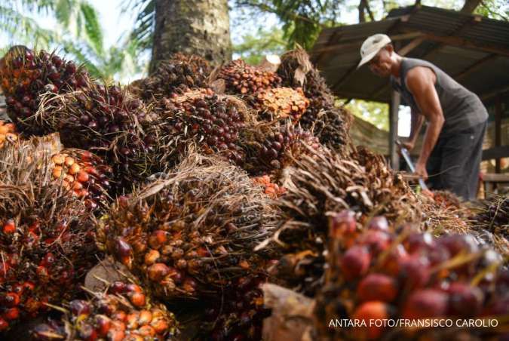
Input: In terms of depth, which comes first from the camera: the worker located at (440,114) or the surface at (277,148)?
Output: surface at (277,148)
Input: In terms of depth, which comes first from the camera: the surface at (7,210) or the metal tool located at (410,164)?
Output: surface at (7,210)
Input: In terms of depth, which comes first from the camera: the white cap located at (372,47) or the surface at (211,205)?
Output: surface at (211,205)
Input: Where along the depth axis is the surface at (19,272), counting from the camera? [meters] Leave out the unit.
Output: 1.338
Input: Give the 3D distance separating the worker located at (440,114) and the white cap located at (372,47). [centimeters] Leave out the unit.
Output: 51.7
